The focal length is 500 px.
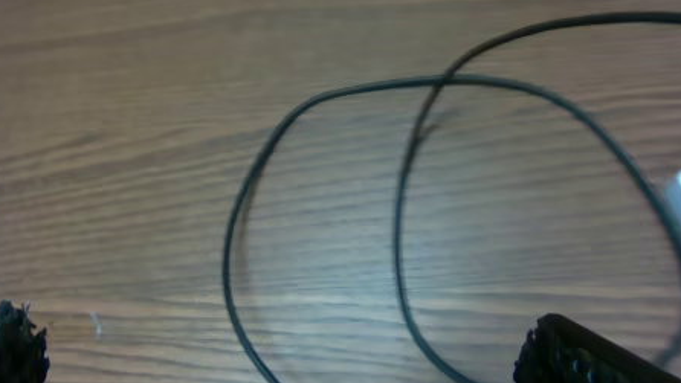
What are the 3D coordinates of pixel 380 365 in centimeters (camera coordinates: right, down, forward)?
(2.2, 9.9, 29.5)

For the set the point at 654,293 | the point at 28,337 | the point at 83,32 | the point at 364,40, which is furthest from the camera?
the point at 83,32

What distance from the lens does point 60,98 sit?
0.369 metres

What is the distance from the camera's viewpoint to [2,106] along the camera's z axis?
37.1 cm

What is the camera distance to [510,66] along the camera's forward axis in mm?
348

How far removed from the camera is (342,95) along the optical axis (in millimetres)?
350

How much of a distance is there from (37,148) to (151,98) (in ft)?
0.316

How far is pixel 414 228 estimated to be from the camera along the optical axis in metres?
0.318

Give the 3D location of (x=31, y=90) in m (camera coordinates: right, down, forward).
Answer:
(-0.250, -0.081, 0.373)

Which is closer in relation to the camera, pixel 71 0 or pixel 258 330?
pixel 258 330

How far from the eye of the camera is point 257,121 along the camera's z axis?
1.145 ft

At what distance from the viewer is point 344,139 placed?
340 millimetres

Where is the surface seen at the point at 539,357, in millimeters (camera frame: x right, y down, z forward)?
(37, 31, 99)

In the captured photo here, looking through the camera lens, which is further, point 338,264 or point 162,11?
point 162,11

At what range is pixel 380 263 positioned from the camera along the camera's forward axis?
0.312 m

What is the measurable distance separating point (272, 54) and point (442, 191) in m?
0.160

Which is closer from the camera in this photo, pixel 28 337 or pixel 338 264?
pixel 28 337

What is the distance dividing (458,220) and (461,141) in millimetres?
54

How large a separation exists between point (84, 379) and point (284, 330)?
0.130 m

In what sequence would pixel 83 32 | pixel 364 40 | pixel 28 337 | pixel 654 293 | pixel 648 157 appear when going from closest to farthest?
pixel 28 337
pixel 654 293
pixel 648 157
pixel 364 40
pixel 83 32

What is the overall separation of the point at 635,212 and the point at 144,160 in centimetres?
32.0

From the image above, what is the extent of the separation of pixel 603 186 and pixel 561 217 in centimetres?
3.3

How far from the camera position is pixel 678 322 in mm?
292
